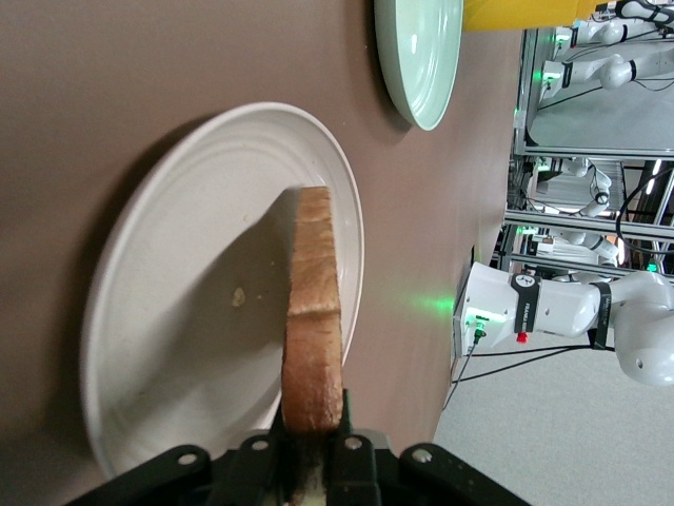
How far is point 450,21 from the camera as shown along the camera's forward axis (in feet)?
1.374

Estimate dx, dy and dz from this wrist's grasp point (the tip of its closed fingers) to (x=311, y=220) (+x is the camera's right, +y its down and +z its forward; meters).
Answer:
(-0.002, -0.078, 0.008)

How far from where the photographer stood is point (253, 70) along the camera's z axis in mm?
197

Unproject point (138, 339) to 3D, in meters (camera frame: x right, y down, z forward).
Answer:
(-0.074, 0.030, 0.149)

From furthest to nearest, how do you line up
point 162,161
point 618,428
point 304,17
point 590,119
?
1. point 590,119
2. point 618,428
3. point 304,17
4. point 162,161

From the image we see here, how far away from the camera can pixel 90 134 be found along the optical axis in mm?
132

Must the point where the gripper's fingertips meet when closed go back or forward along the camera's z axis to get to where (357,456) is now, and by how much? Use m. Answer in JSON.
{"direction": "back", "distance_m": 0.054}

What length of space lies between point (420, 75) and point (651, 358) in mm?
633

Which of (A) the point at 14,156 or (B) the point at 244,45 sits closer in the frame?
(A) the point at 14,156

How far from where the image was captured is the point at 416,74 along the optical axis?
38.6cm

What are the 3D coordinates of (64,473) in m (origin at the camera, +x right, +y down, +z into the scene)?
(-0.096, 0.075, 0.141)

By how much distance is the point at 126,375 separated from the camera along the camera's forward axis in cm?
14.6

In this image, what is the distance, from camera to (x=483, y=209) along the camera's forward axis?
97.8cm

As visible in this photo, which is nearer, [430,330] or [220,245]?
[220,245]

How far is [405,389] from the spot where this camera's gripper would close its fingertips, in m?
0.435

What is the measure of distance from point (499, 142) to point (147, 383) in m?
1.080

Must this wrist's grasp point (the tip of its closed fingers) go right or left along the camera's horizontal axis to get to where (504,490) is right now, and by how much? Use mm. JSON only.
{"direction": "right", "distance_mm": 49}

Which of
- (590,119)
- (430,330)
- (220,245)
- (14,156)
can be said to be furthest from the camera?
(590,119)

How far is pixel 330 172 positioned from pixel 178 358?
13.3 centimetres

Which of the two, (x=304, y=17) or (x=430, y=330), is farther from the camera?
(x=430, y=330)

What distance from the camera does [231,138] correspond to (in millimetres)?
172

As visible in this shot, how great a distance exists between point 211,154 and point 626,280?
0.860 meters

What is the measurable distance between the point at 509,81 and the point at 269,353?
1.064 m

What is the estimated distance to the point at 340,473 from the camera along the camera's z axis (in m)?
0.098

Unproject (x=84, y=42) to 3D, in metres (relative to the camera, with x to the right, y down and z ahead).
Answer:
(-0.081, -0.068, 0.127)

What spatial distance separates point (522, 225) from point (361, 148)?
4.342ft

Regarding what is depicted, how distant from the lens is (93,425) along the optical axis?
13.1 centimetres
